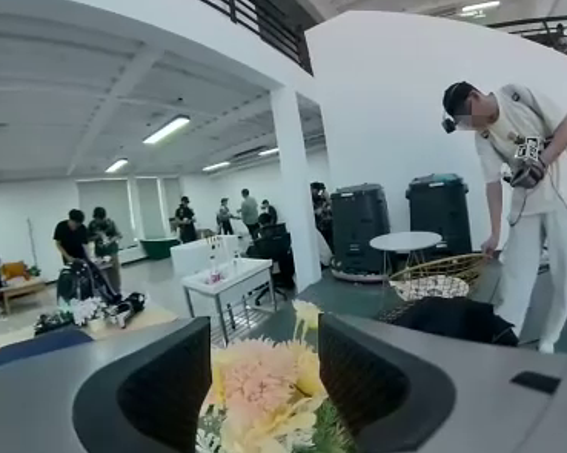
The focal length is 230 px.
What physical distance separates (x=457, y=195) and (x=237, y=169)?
16.538 feet

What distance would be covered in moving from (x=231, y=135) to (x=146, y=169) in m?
2.301

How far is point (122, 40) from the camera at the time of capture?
132.7 cm

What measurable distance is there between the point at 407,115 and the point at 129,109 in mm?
3717

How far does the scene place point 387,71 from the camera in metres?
2.533

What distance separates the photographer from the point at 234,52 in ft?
5.588

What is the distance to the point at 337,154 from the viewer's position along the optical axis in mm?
3149

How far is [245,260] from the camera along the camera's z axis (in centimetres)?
220.8

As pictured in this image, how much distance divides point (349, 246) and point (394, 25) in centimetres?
299.4

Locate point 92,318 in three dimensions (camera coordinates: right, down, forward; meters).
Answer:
(-1.107, 0.576, 1.083)

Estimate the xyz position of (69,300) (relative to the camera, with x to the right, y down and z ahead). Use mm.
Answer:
(-1332, 505, 1108)

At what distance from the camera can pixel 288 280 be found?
3.158 m

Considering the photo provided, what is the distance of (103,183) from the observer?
4.570 metres

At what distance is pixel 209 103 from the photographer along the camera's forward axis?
300.2cm

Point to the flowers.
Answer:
[266,404]

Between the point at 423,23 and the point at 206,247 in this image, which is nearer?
the point at 423,23

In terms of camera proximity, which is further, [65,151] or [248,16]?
[65,151]

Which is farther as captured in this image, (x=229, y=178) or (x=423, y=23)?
(x=229, y=178)
